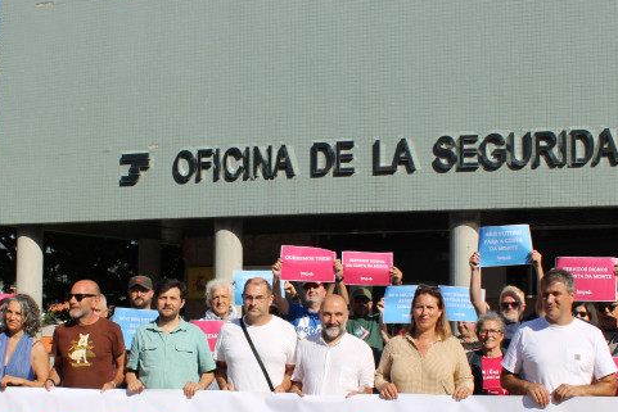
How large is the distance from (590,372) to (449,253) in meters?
10.2

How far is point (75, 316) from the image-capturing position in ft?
24.1

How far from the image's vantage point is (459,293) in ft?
29.2

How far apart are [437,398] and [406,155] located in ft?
28.8

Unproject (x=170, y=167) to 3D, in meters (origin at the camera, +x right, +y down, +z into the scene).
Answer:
(-2.26, -0.63, 16.08)

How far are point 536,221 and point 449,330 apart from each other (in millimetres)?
9819

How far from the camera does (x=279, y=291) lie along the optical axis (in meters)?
9.00

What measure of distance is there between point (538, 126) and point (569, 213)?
64.0 inches

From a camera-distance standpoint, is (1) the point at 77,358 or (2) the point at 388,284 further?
(2) the point at 388,284

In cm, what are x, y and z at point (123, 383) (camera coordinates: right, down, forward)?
(-142, 137, 747)

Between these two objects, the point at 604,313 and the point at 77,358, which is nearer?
the point at 77,358

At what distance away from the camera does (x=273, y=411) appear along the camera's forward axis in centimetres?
635

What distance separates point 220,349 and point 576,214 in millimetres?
9238

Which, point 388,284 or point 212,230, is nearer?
point 388,284

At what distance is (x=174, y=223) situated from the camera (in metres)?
17.2

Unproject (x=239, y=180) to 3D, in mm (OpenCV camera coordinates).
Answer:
(-1100, -402, 15645)

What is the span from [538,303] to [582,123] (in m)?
8.08

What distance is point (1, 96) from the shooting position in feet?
56.9

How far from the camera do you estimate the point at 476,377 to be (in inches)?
284

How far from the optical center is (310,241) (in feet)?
58.2

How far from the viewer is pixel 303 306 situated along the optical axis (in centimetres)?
907

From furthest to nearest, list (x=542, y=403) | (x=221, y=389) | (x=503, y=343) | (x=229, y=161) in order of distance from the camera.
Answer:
1. (x=229, y=161)
2. (x=503, y=343)
3. (x=221, y=389)
4. (x=542, y=403)

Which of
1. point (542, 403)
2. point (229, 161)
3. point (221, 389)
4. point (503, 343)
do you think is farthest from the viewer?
point (229, 161)
